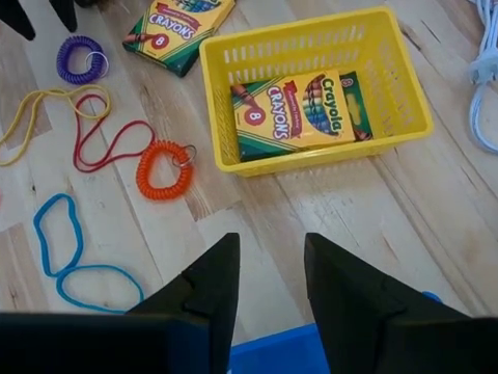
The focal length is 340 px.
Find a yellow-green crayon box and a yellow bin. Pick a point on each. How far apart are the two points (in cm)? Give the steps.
Yellow-green crayon box: pixel (292, 108), depth ≈ 29.1 cm
Yellow bin: pixel (349, 42), depth ≈ 28.3 cm
Difference across the image ≈ 7.2 cm
Depth difference = 29.1 − 28.3 = 0.8 cm
Straight-line distance = √(difference across the image² + depth difference²) = √(7.2² + 0.8²) = 7.2 cm
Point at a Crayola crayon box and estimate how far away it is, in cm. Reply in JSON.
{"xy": [178, 22], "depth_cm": 33.0}
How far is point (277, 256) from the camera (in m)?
0.272
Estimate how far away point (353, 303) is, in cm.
7.0
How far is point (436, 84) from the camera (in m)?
0.301
